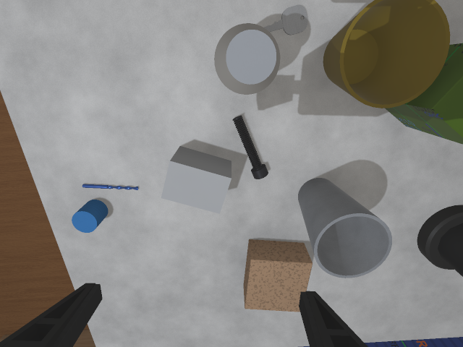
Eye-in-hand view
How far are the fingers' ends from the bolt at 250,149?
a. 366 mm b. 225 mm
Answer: b.
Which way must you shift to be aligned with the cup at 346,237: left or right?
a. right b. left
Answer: a.
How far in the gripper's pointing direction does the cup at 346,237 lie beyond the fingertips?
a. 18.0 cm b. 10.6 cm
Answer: a.
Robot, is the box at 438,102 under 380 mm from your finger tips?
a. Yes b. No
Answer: a.
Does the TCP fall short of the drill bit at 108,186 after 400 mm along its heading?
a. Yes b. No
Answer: b.
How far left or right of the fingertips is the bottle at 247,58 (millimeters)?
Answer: 19 mm right
